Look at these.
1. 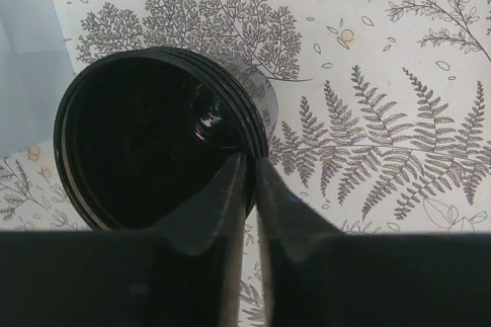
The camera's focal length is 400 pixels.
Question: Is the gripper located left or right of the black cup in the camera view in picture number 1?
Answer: right

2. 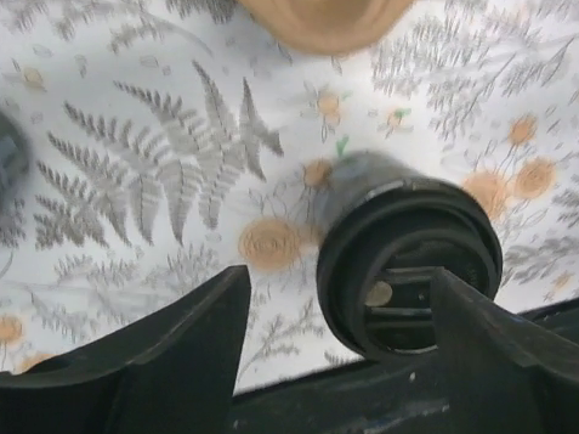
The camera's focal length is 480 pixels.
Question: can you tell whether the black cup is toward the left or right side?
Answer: right

